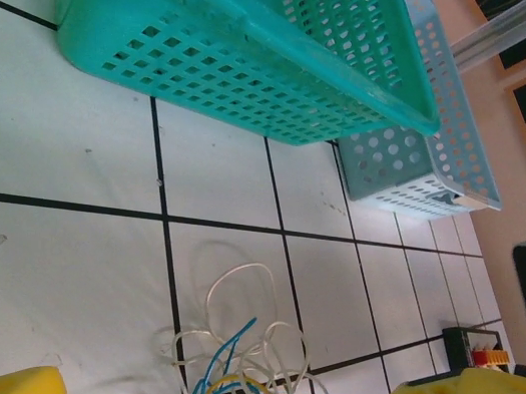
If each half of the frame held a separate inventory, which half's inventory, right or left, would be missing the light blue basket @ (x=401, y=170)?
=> left
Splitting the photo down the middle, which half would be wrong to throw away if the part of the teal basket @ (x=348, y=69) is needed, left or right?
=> right
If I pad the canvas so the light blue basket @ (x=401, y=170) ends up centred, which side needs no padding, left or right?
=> left
